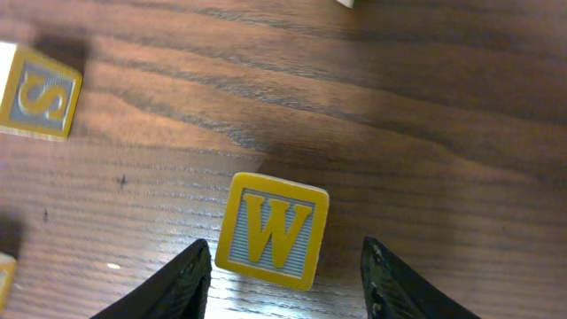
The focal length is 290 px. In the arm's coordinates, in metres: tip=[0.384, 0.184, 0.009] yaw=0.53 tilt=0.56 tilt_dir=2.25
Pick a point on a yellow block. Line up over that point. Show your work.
Yellow block: at (275, 221)
Going straight down, the gripper lands at: (280, 263)
Error right in the picture: about -0.001 m
Error up in the picture: about 0.014 m
Picture right, in the arm's axes = (cos(yaw), sin(yaw)) = (cos(0.53), sin(0.53)) = (0.863, 0.506)
Picture up, in the arm's axes = (-sin(yaw), cos(yaw)) = (-0.506, 0.863)
Move = error right * picture right + error up * picture up = -0.001 * (0.863, 0.506) + 0.014 * (-0.506, 0.863) = (-0.008, 0.012) m
Target = tip + move = (0.384, 0.184) + (-0.008, 0.012) = (0.376, 0.196) m
Length of the move = sqrt((-0.008)^2 + 0.012^2) = 0.014 m
Lined up before the move (within 0.02 m)? 0.014 < 0.02, so yes
